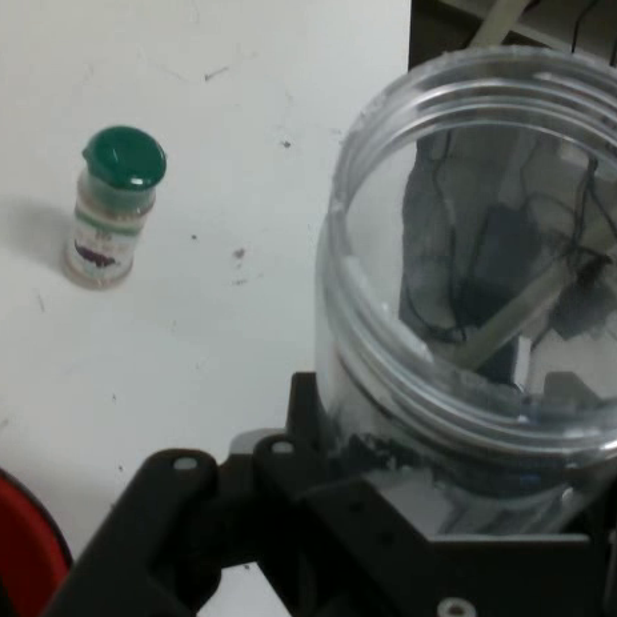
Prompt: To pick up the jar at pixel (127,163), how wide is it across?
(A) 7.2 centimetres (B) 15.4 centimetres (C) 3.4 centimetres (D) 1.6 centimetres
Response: C

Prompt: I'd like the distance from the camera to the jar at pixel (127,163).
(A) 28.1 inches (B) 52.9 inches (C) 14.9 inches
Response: C

